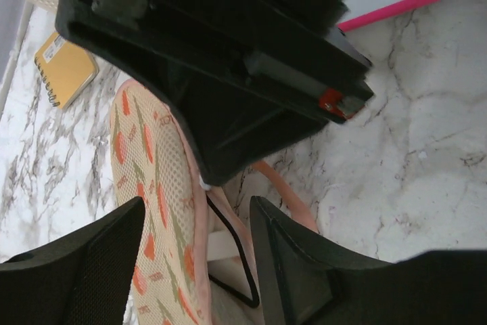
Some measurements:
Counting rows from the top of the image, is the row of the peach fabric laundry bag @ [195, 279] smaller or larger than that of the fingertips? larger
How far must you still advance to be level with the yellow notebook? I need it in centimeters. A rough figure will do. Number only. 28
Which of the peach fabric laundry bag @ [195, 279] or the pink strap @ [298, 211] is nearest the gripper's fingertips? peach fabric laundry bag
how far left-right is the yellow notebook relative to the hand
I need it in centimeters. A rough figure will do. left 19
